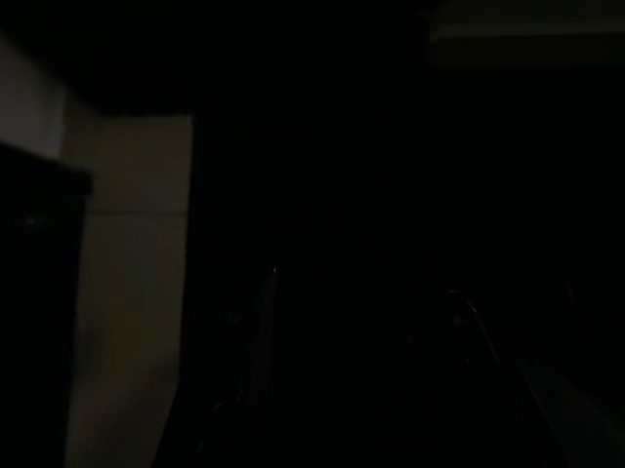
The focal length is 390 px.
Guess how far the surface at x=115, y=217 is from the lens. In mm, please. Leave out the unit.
718
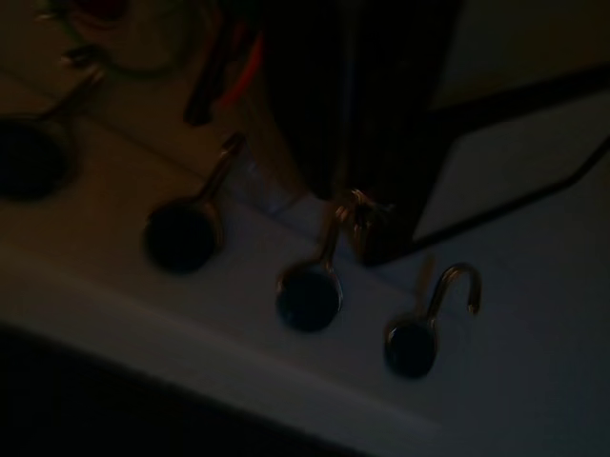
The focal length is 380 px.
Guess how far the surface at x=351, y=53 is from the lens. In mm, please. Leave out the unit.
74
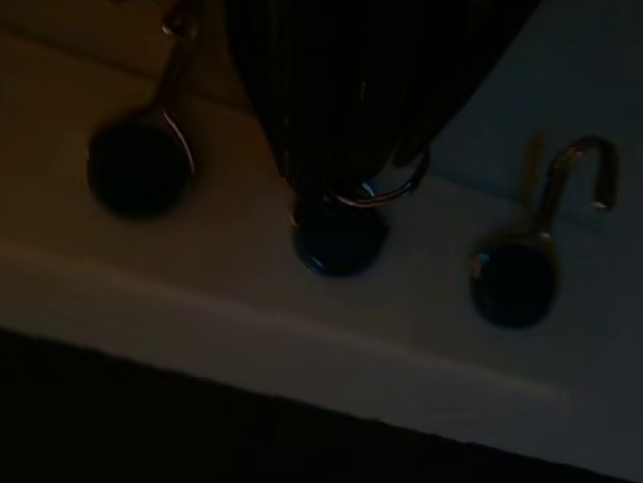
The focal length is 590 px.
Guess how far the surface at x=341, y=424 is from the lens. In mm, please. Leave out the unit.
172
